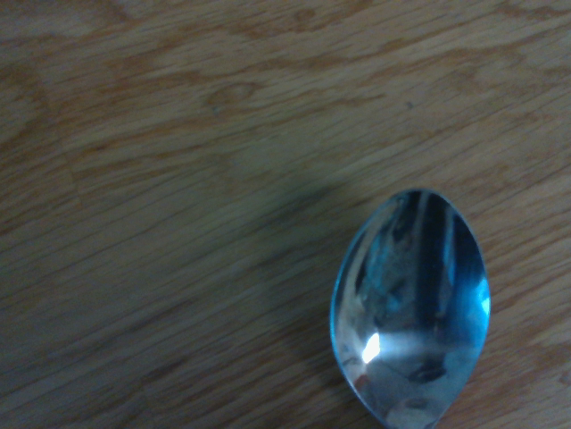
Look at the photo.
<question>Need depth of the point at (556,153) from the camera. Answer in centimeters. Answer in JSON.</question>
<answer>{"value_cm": 16.4}</answer>
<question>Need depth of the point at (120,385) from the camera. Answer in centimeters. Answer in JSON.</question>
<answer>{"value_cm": 15.1}</answer>
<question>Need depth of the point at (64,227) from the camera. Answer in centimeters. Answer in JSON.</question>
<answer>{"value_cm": 15.9}</answer>
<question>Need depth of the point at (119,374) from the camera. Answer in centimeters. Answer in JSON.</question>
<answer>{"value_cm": 15.1}</answer>
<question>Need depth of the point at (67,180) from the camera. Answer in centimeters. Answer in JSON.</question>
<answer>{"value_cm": 16.1}</answer>
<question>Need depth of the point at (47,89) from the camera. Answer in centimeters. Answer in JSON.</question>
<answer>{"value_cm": 16.7}</answer>
